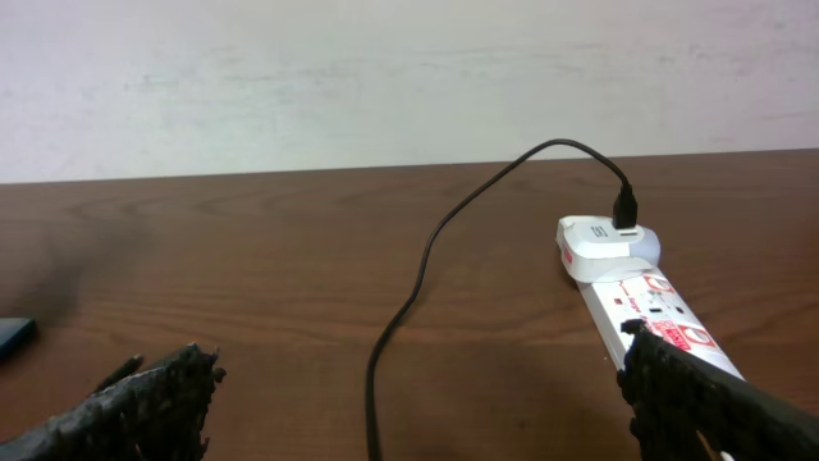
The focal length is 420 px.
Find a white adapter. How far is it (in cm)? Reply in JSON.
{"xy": [609, 255], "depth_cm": 32.0}
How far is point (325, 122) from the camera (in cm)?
59.2
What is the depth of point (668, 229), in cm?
42.0
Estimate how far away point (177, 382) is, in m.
0.082
